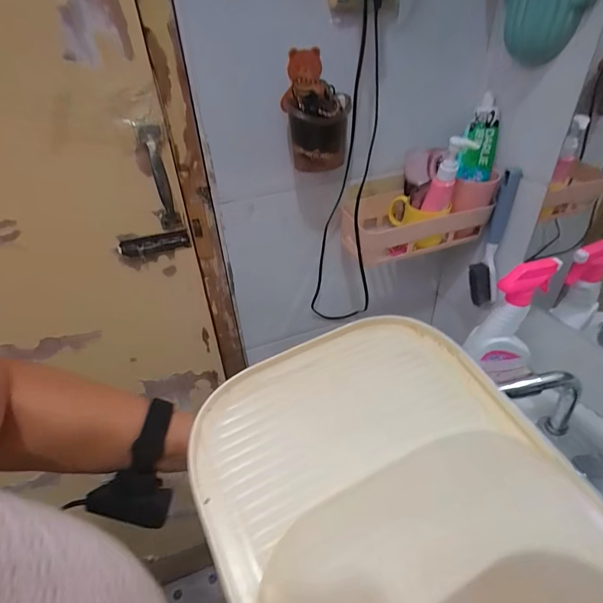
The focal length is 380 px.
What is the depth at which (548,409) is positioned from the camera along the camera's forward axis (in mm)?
565

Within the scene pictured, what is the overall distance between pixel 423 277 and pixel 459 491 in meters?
0.597

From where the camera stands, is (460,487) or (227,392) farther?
(227,392)

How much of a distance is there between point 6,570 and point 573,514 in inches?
11.26

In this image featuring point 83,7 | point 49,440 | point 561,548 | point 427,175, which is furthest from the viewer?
point 427,175

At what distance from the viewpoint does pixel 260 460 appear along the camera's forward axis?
0.238m

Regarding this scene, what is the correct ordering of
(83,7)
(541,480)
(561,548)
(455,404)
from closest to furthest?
(561,548) → (541,480) → (455,404) → (83,7)

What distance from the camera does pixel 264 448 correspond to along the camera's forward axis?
242 millimetres

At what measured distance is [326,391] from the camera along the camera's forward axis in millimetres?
269

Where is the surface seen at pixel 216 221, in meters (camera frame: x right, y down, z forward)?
(-0.129, -0.120, 0.569)

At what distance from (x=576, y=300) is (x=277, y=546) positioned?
58.6 centimetres

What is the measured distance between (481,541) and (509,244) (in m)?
0.501

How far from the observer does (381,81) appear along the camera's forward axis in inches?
22.55

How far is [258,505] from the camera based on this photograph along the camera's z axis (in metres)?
0.220

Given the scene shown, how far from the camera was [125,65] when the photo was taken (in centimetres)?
42.0

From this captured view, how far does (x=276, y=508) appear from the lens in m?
0.220

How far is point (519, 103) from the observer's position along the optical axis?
1.743ft

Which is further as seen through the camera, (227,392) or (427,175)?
(427,175)

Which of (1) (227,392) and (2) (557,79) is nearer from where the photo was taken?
(1) (227,392)

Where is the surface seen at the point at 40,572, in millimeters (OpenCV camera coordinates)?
(-112, 117, 158)

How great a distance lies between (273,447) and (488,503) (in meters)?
0.134

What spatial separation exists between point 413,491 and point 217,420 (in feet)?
0.438

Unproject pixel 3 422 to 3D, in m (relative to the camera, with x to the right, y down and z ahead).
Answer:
(-0.234, 0.095, 0.291)
